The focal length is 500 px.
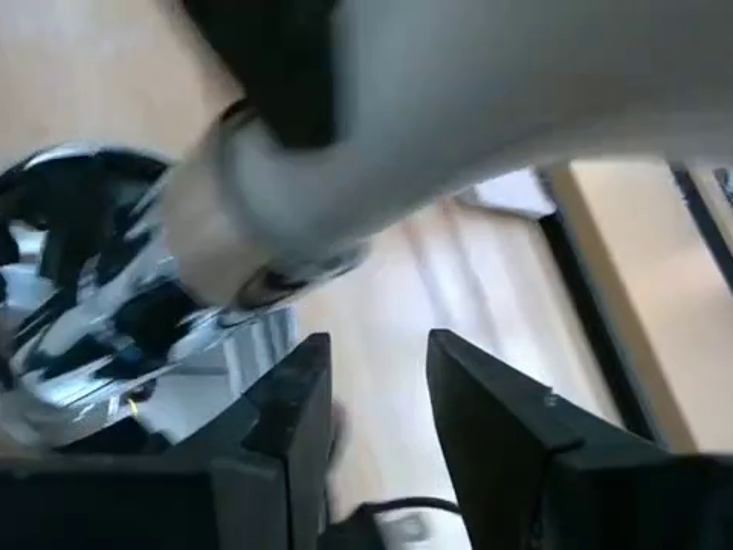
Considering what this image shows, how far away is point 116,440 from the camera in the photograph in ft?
0.414

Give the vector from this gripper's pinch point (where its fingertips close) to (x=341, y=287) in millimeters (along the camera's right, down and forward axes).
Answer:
(-14, -13, 111)

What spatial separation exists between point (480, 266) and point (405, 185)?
10.05 inches

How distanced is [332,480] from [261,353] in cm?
5.1

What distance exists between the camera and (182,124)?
188 millimetres

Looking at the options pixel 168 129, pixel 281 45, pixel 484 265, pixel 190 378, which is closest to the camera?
pixel 281 45

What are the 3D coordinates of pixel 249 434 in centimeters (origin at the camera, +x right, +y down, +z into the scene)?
(-1.5, 2.0, 6.3)

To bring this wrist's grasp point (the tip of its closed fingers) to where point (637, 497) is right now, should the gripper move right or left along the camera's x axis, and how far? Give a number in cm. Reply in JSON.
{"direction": "right", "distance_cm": 2.1}

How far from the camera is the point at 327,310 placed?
0.685 ft

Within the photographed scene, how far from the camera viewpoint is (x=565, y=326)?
0.382m

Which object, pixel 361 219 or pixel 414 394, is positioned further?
pixel 414 394

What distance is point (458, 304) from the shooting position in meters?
0.285

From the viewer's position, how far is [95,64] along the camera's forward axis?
17.0cm

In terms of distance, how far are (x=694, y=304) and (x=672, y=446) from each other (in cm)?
29.8

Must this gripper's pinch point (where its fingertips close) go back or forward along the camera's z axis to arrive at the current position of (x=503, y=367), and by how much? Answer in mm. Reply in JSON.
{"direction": "back", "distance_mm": 23}

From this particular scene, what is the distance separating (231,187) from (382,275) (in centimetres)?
16.1

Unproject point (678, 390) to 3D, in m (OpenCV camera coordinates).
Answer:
(0.265, 0.098, 0.443)

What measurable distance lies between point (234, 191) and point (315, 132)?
0.022 meters

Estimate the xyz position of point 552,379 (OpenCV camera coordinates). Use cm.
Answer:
(11.9, 6.8, 33.2)

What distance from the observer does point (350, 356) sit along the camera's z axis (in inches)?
8.17

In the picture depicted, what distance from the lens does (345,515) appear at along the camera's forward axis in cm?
17.4

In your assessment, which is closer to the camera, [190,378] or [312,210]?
[312,210]

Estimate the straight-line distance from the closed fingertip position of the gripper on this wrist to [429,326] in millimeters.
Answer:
150

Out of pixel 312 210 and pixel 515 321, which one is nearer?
pixel 312 210

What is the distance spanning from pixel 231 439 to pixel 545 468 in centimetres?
3.8

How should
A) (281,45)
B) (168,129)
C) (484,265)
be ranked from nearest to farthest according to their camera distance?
(281,45), (168,129), (484,265)

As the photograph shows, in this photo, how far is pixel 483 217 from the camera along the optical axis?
0.354 meters
